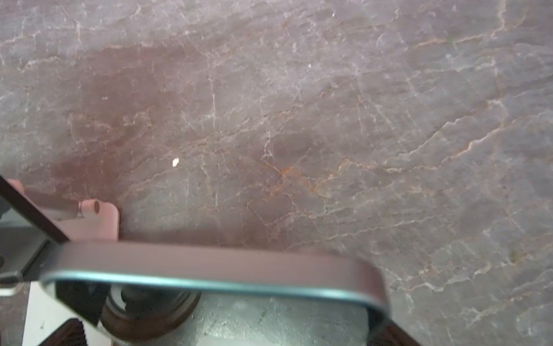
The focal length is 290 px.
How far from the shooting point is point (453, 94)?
11.10 inches

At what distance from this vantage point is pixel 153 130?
0.251m

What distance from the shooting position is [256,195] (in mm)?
238

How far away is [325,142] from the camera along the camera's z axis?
258 millimetres

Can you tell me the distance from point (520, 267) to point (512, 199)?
4.6 cm

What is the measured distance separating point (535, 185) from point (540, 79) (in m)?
0.093

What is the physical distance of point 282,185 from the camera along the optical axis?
0.243 meters

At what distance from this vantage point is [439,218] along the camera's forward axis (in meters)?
0.244

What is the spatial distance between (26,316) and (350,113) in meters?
0.296

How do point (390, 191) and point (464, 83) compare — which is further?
point (464, 83)

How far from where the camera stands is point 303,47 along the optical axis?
0.952 feet

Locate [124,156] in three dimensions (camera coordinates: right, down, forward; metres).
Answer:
(-0.135, -0.013, 0.240)

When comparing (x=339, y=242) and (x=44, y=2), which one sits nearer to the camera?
(x=339, y=242)

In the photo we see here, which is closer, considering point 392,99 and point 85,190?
point 85,190

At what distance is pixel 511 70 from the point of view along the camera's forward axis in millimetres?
293

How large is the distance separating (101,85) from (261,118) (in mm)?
160

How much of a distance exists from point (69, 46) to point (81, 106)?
3.01 inches

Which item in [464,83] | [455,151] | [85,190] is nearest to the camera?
[85,190]

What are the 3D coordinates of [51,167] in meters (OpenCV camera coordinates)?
(-0.201, -0.005, 0.232)

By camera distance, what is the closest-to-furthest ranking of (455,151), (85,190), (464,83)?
(85,190)
(455,151)
(464,83)

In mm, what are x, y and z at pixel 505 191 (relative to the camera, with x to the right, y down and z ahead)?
(166, 12, 256)

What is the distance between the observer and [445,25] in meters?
0.307

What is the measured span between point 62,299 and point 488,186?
284mm
